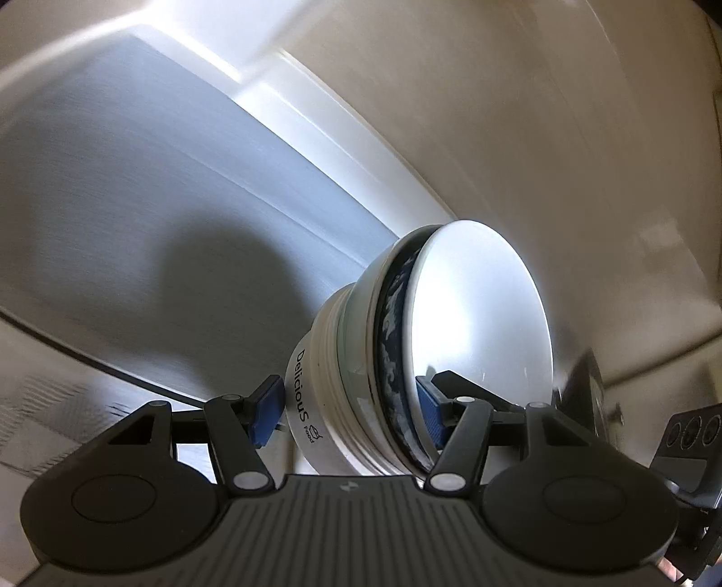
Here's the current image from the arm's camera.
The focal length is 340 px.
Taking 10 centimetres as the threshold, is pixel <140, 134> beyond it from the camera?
yes
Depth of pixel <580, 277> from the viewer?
67.8 centimetres
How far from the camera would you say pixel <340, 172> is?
39.3 centimetres
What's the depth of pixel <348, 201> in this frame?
40.5 centimetres
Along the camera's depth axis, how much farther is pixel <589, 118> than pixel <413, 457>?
27.3 centimetres
